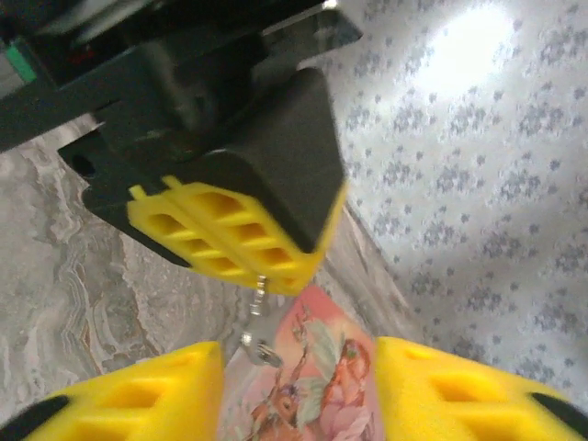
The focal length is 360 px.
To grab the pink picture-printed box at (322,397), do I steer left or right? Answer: Right.
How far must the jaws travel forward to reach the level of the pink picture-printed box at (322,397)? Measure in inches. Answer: 4.4 inches.
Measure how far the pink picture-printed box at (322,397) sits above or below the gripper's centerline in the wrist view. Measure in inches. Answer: 6.1 inches down.
